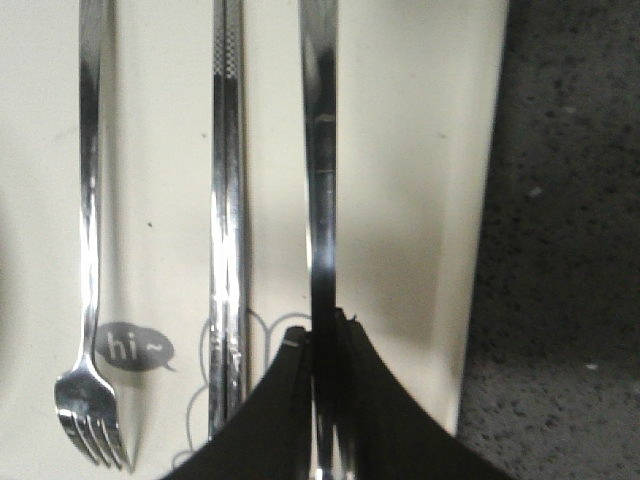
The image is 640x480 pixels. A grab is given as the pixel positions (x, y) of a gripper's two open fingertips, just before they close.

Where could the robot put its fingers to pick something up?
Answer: [[51, 402], [161, 414]]

